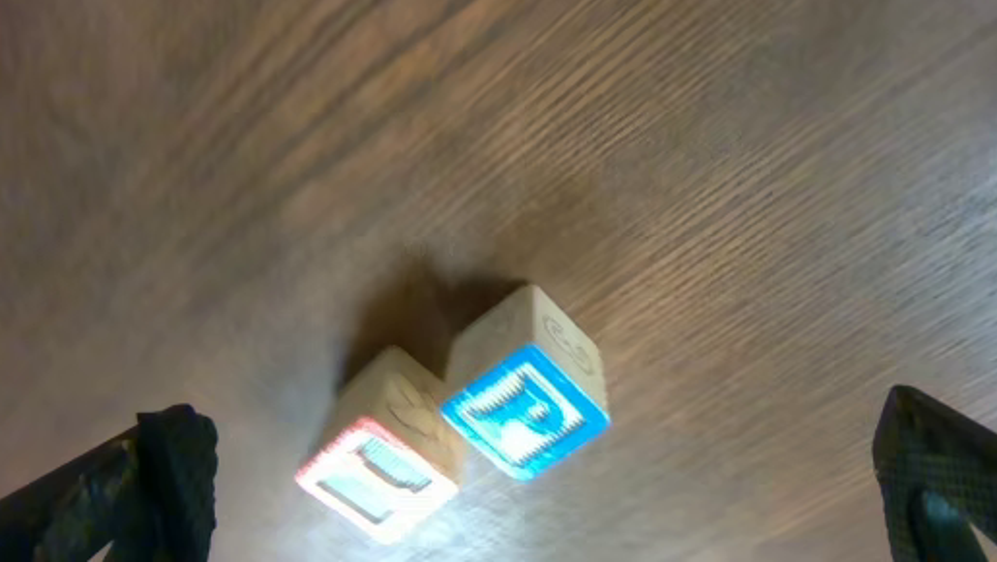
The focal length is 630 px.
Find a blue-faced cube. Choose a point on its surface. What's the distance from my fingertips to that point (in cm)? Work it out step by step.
Where the fingertips would meet: at (519, 437), depth ~ 9.5 cm
Blue-faced cube: at (527, 409), depth ~ 14.7 cm
Forward = object depth - fingertip depth = 14.7 - 9.5 = 5.2 cm
Right of the fingertips ~ 0.1 cm
Down from the fingertips ~ 1.2 cm
Straight-line distance = sqrt(forward**2 + right**2 + down**2) = sqrt(5.2**2 + 0.1**2 + 1.2**2) = 5.3 cm
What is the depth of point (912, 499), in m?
0.079
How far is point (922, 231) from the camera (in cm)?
15.9
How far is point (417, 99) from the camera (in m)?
0.151
